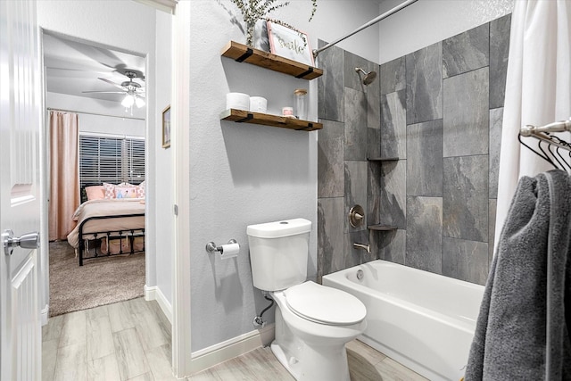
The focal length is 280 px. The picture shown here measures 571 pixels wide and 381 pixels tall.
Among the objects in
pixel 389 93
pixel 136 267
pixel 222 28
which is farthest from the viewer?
pixel 136 267

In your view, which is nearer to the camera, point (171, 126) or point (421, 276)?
point (171, 126)

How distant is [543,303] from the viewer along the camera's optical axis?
19.5 inches

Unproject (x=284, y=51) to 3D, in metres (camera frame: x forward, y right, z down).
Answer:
(1.91, -0.01, -0.94)

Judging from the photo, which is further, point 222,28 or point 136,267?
point 136,267

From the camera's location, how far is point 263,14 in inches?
69.1

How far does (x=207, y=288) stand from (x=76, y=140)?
5.31 m

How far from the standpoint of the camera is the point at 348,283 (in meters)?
2.07

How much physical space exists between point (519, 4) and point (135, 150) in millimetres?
6607

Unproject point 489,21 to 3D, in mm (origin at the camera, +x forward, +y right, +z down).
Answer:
(1935, 1393, -1152)

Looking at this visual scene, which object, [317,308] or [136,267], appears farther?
[136,267]

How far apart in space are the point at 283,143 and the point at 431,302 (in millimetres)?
1655

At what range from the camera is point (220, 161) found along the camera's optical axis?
1737 millimetres

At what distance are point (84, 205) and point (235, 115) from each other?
4.08 m

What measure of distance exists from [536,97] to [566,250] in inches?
36.4

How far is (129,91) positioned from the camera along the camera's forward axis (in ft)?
13.8

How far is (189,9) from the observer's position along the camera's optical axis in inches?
63.1

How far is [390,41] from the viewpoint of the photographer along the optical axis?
2.57 metres

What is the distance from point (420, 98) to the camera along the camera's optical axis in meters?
2.32

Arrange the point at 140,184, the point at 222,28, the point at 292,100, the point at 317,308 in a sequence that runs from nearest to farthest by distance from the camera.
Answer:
the point at 317,308 < the point at 222,28 < the point at 292,100 < the point at 140,184

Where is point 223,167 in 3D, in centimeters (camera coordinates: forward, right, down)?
(175, -38, -14)

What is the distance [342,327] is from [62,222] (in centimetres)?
583

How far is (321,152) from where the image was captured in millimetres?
2219
